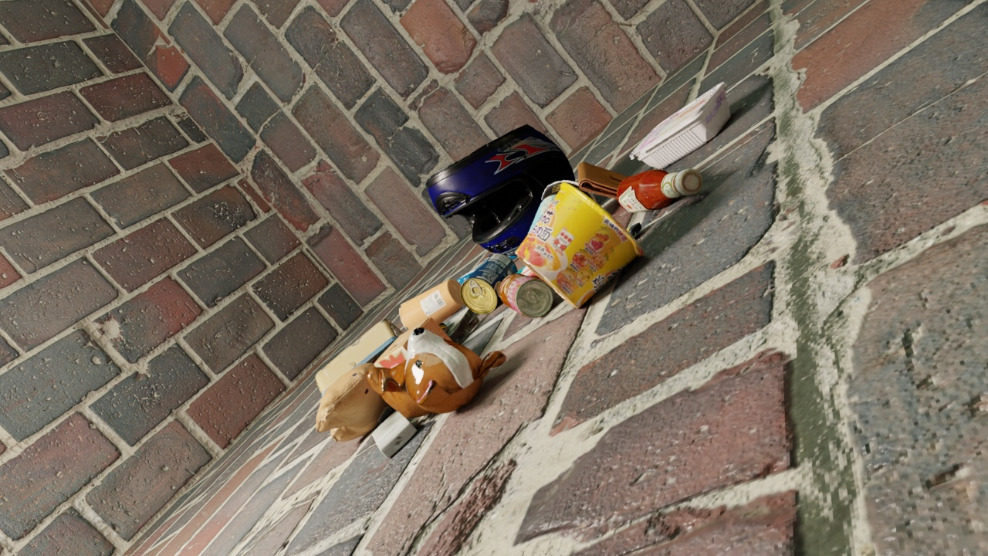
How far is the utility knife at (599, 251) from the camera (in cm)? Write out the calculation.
Edge pixels: (548, 282), (620, 224)
True size across the view: about 13.4 cm
Size in pixels = sqrt((620 - 548)^2 + (282 - 224)^2) = 92 px
Focal length: about 710 px
Depth = focal length * true size / size in pixels = 710 * 13.4 / 92 = 103.4 cm
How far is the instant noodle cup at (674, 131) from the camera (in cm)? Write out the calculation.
Edge pixels: (630, 157), (726, 93)
True size across the view: about 20.3 cm
Size in pixels = sqrt((726 - 630)^2 + (157 - 93)^2) = 115 px
Depth = focal length * true size / size in pixels = 710 * 20.3 / 115 = 125.3 cm
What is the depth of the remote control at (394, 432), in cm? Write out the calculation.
Edge pixels: (378, 449), (408, 419)
True size across the view: about 6.0 cm
Size in pixels = sqrt((408 - 378)^2 + (449 - 419)^2) = 42 px
Depth = focal length * true size / size in pixels = 710 * 6.0 / 42 = 101.4 cm
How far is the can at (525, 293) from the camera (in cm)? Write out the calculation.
Edge pixels: (497, 294), (555, 294)
True size across the view: about 8.6 cm
Size in pixels = 555 - 497 = 58 px
Depth = focal length * true size / size in pixels = 710 * 8.6 / 58 = 105.3 cm
